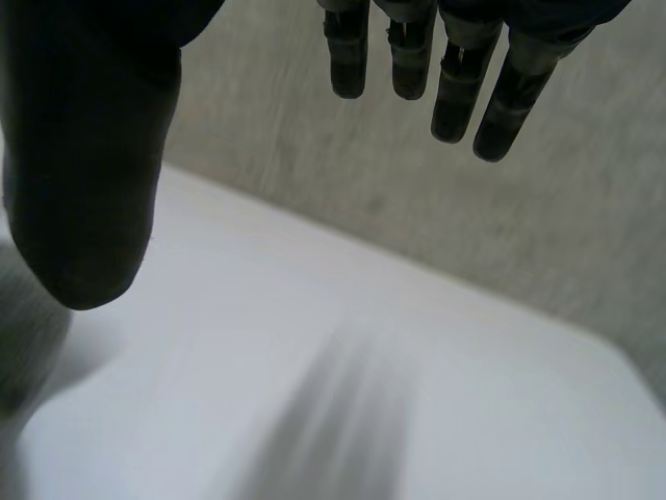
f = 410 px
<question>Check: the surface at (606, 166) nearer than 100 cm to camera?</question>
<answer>Yes</answer>
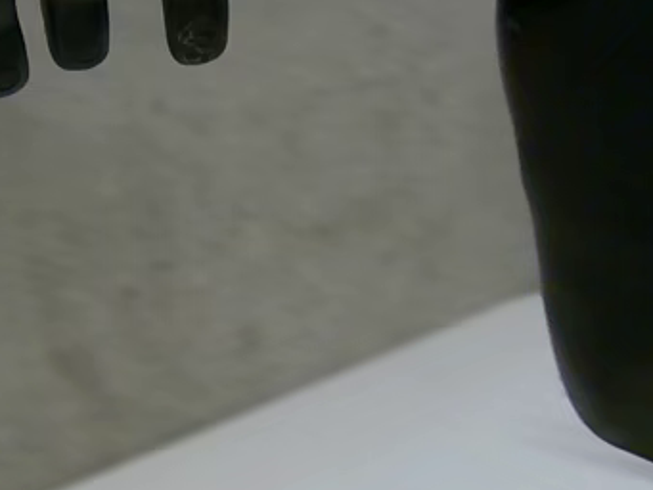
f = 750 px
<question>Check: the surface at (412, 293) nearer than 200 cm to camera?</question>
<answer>Yes</answer>
